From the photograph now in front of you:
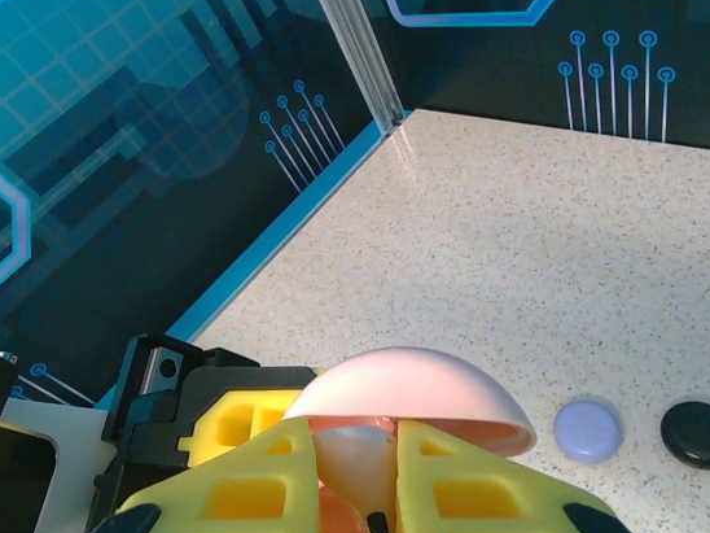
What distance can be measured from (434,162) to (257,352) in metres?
0.354

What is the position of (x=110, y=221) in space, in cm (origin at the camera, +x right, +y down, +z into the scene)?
(-30.7, -5.7, 63.3)

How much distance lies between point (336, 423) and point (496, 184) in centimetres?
59.2

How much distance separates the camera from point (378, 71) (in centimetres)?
81.2

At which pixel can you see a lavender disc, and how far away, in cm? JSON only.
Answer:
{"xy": [587, 428], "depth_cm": 39.8}

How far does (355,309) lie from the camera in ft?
1.967

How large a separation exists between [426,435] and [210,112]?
2.197ft

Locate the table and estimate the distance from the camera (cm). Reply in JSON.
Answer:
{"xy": [557, 245], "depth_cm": 54.2}

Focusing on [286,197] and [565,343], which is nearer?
[565,343]

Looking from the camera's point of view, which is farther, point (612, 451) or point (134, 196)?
point (134, 196)

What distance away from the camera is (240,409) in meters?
0.128

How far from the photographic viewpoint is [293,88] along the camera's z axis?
750 millimetres

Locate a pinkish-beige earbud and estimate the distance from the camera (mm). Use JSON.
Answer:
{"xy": [367, 475], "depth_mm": 84}

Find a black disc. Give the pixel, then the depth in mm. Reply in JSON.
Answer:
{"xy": [701, 433], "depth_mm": 365}

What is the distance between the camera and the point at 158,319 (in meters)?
0.720

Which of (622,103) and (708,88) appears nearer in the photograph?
(708,88)

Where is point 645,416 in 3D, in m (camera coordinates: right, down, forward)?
(0.232, 0.120, 0.403)

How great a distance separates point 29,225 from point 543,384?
0.576m

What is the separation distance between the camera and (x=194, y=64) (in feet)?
2.110

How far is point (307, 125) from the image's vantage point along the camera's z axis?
0.787 meters

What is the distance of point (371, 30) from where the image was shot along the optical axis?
0.767 m
